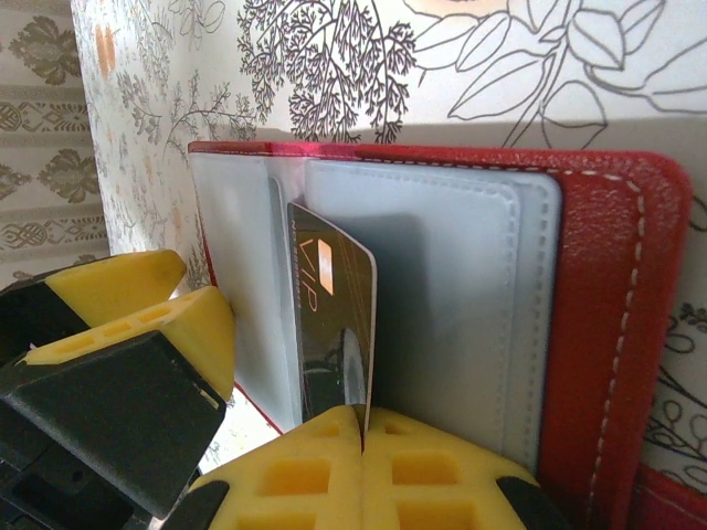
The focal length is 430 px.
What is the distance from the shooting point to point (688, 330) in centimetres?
5.1

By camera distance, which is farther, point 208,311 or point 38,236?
point 38,236

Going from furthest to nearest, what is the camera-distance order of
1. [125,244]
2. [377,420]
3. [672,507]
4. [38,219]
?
[38,219] → [125,244] → [377,420] → [672,507]

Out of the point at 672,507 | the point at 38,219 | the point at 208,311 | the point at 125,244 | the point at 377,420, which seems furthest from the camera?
the point at 38,219

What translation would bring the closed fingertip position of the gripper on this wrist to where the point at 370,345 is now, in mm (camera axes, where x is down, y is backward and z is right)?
(-19, 6, 2)

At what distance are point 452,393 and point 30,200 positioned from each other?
615 millimetres

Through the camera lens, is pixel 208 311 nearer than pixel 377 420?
No

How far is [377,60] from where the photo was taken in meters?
0.086

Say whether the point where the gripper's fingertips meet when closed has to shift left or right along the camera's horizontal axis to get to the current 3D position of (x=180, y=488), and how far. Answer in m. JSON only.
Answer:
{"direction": "left", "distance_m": 0.055}

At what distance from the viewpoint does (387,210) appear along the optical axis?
8.4cm

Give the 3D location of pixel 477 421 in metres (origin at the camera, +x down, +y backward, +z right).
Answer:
(0.028, -0.076, 0.022)

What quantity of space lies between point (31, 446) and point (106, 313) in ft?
0.382

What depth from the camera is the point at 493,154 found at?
0.065 metres

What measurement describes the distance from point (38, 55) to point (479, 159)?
1.939 ft

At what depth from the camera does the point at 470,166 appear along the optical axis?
70 millimetres

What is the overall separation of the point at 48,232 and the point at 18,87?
0.172 meters

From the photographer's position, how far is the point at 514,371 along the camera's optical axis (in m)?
0.068

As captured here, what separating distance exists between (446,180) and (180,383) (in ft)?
0.326

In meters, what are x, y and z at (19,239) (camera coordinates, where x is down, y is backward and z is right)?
(-0.032, -0.529, -0.418)

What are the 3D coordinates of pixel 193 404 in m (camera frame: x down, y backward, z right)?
(0.042, -0.130, -0.049)

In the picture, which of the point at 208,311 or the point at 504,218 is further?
the point at 208,311

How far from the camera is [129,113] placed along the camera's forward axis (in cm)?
28.5

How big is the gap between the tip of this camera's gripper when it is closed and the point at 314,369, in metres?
0.030

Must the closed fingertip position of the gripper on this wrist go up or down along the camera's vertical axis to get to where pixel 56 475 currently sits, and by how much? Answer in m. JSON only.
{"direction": "down", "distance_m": 0.021}

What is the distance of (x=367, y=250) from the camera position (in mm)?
85

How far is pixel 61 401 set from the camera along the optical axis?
0.108 meters

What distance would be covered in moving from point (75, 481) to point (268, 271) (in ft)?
0.262
